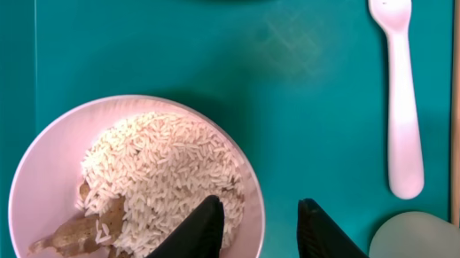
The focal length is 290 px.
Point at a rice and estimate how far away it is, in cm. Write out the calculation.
Pixel: (160, 160)
Endpoints: (86, 198), (238, 170)
Size in the image = √((238 − 86)² + (198 − 170)²) = 155 px
Physical size ≈ 8.8 cm
Distance from the camera = focal length × physical size / size in the image = 290 × 8.8 / 155 = 16.5 cm
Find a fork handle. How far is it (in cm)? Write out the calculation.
Pixel: (405, 149)
Endpoints: (397, 32), (407, 199)
Size in the image = √((407 − 397)² + (199 − 32)²) = 167 px
Physical size ≈ 10.6 cm
Distance from the camera = focal length × physical size / size in the image = 290 × 10.6 / 167 = 18.4 cm
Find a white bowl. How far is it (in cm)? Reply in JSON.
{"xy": [42, 198], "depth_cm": 14.7}
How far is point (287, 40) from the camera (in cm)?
18.0
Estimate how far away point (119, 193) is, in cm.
16.5
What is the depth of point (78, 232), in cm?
15.1
